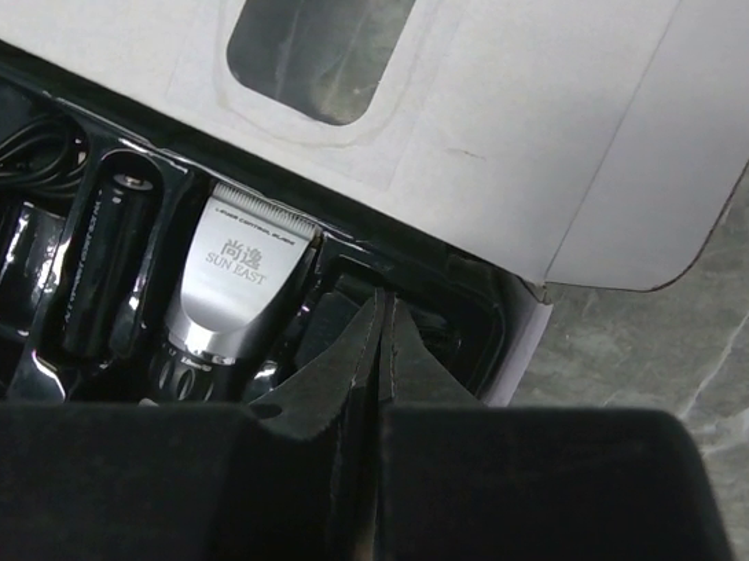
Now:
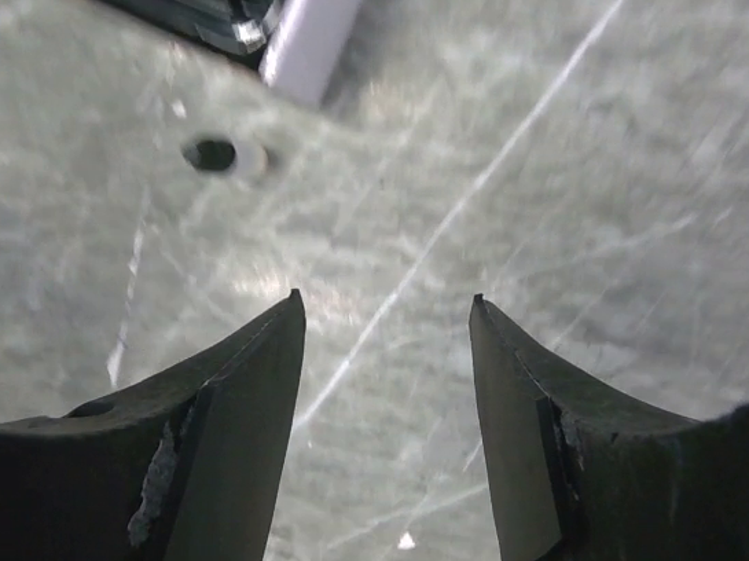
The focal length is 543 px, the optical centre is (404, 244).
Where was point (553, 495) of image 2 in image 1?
on the gripper
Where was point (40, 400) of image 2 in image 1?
out of view
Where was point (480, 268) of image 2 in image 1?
out of view
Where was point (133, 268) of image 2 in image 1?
out of view
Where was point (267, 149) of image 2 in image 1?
out of view
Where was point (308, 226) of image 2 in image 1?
out of view
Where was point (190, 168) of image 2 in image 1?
out of view
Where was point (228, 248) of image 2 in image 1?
out of view
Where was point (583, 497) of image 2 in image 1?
on the gripper
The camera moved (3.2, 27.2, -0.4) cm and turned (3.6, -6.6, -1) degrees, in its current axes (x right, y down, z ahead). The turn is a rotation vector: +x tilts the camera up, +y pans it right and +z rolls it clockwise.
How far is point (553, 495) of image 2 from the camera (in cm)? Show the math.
Match in image 1: it moves with the camera, so can't triangulate
Estimated depth ≈ 6.6 cm
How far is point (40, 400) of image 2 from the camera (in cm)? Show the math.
Match in image 1: out of view, so can't triangulate
Estimated depth ≈ 29.7 cm
